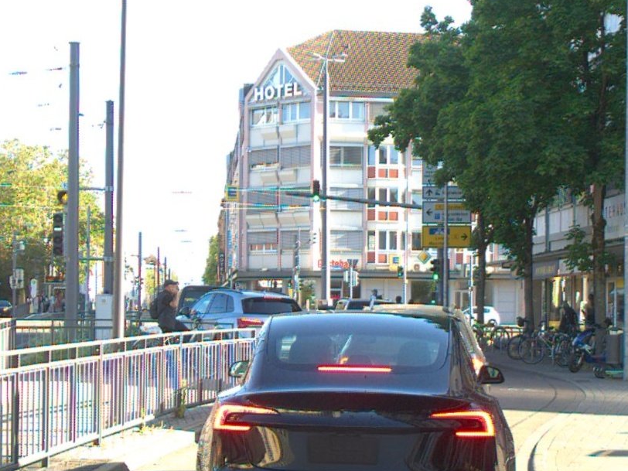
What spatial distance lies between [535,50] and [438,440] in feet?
73.8

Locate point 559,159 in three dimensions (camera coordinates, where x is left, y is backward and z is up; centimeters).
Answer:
(-541, -2787, 158)

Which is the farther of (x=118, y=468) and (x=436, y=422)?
(x=118, y=468)

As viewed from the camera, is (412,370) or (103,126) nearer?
(412,370)

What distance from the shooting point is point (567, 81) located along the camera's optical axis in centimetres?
3077

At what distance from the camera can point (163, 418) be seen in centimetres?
1416

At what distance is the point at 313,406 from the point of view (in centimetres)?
662

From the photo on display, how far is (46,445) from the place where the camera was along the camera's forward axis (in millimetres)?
10006

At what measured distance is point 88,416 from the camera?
11.2m

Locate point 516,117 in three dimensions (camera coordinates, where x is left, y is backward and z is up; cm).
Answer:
(-444, -2776, 245)

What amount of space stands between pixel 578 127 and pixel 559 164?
528 cm

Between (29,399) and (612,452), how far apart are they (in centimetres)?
618

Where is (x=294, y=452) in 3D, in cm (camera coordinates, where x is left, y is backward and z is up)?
(11, -652, -109)

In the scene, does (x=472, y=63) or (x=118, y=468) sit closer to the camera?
(x=118, y=468)

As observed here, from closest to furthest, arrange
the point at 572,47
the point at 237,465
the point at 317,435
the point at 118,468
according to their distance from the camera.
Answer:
the point at 317,435 < the point at 237,465 < the point at 118,468 < the point at 572,47

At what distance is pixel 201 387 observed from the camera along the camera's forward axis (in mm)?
14996

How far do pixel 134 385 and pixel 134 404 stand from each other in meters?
0.18

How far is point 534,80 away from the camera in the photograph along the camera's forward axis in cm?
2862

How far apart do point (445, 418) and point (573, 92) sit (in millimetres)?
24137

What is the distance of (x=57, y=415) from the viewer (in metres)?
10.3

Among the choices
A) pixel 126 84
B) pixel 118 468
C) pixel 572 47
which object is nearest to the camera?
pixel 118 468

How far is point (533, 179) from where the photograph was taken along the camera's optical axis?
34.2m

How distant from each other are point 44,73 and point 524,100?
10.5 m
